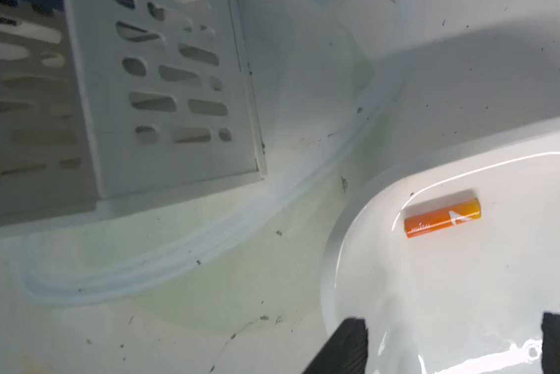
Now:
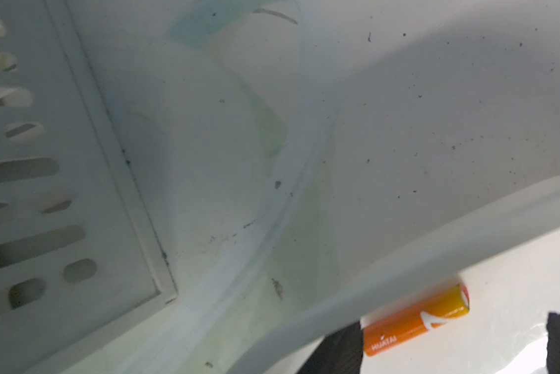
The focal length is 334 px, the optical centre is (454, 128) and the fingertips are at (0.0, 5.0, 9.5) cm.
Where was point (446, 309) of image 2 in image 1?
[466, 211]
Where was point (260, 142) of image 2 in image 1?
[352, 78]
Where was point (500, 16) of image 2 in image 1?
[532, 28]
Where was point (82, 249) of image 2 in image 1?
[225, 122]
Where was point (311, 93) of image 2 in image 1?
[396, 51]
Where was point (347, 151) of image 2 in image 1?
[413, 96]
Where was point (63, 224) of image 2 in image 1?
[218, 100]
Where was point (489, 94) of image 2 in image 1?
[517, 76]
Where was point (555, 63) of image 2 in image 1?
out of view
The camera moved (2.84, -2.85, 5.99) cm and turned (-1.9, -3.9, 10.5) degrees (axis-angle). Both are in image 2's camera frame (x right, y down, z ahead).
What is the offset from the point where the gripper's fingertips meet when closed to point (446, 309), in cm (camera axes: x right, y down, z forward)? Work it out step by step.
In image 1: (466, 211)
Lens distortion: small
Corrected for the turn = (466, 211) rotated by (1.9, 3.9, -10.5) degrees = (502, 194)
Shift in y = 194 - 309 = -115 px
Pixels from centre = 194 - 128 = 66 px
Depth = (focal length * move down - pixels from centre * move ahead) / shift = (334 * (-2.85) - 66 * 5.99) / (-115) = (-951.9 - 395.34) / (-115) = -1347.24 / (-115) = 11.7 cm
Right of the camera: about -0.3 cm
Down from the camera: about 5.9 cm
From the fingertips = (right, down, depth) - fingertips = (-0.3, 5.9, 11.7) - (0.0, 5.0, 9.5) = (-0.3, 0.9, 2.2) cm
Between the fingers? no
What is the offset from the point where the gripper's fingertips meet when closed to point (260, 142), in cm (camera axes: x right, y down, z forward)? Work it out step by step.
In image 1: (352, 78)
Lens distortion: small
Corrected for the turn = (352, 78) rotated by (1.9, 3.9, -10.5) degrees = (368, 85)
Shift in x = 368 - 260 = 108 px
Pixels from centre = 368 - 454 = -86 px
Depth = (focal length * move right - pixels from centre * move ahead) / shift = (334 * 2.84 - (-86) * 5.99) / 108 = (948.56 - (-515.14)) / 108 = 1463.7 / 108 = 13.6 cm
Right of the camera = (x - centre x) * depth / focal length = (260 - 454) * 13.6 / 334 = -7.9 cm
Down from the camera = (y - centre y) * depth / focal length = (142 - 128) * 13.6 / 334 = 0.6 cm
From the fingertips = (right, down, depth) - fingertips = (-7.9, 0.6, 13.6) - (0.0, 5.0, 9.5) = (-7.9, -4.4, 4.1) cm
Between the fingers? no
